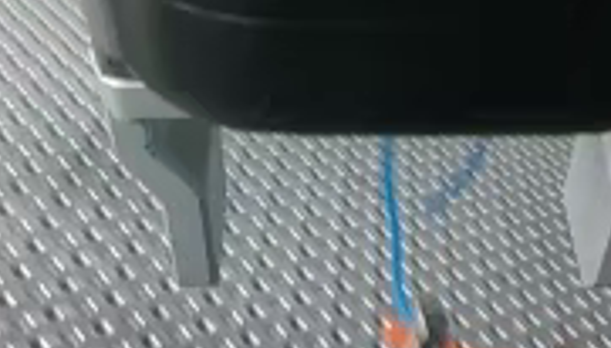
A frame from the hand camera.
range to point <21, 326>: 16.3 inches
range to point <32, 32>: 24.8 inches
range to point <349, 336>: 18.4 inches
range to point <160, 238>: 19.2 inches
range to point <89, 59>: 24.5 inches
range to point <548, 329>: 20.5 inches
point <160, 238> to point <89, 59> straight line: 7.0 inches
